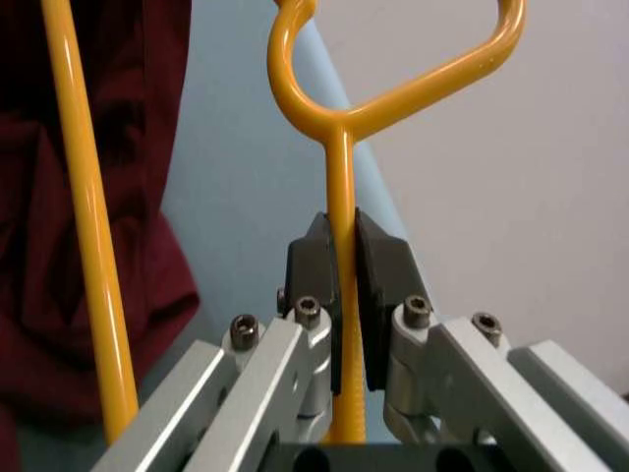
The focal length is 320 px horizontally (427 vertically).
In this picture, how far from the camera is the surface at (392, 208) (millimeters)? The surface at (392, 208) sits about 671 millimeters away.
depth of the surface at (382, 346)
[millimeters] Depth: 94 millimeters.
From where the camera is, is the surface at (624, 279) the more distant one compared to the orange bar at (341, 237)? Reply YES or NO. YES
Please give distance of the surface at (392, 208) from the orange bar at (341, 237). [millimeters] I get 575 millimeters.
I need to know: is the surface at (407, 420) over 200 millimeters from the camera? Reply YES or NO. NO
